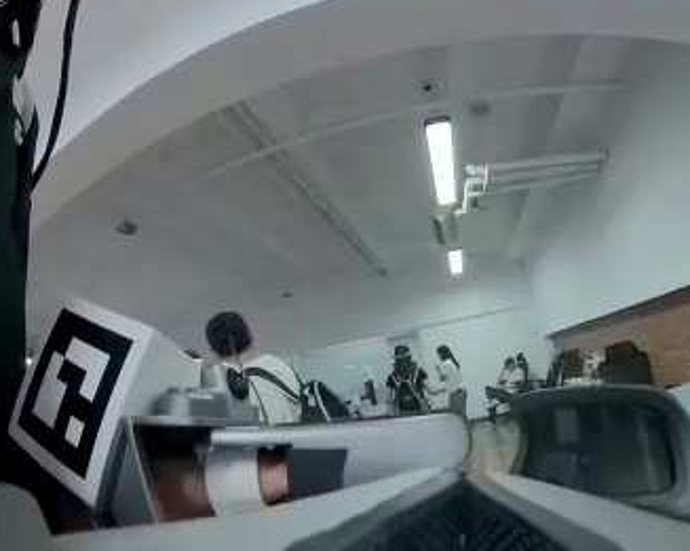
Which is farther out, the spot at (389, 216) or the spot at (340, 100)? the spot at (389, 216)
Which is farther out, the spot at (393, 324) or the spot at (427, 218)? the spot at (393, 324)
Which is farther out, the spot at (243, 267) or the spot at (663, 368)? the spot at (243, 267)
